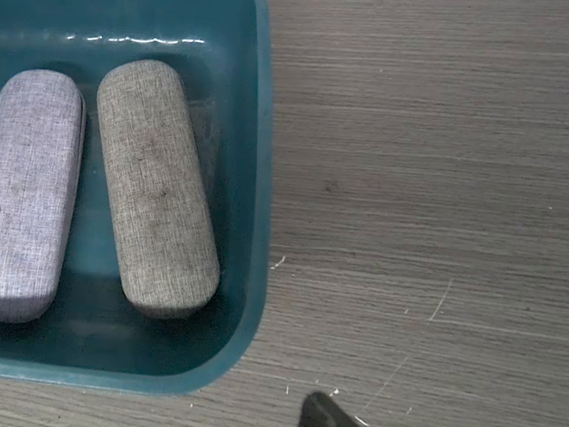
<question>Judging by depth only, is point (22, 150) nearer to the viewer than point (362, 360)?
A: No B: Yes</question>
<answer>B: Yes</answer>
<question>From the viewpoint of this shot, is point (286, 343) under 160 millimetres away?
A: No B: Yes</question>
<answer>A: No</answer>
<question>What depth does the camera see point (370, 214) at?
A: 304 millimetres B: 178 millimetres C: 520 millimetres</question>
<answer>A: 304 millimetres</answer>
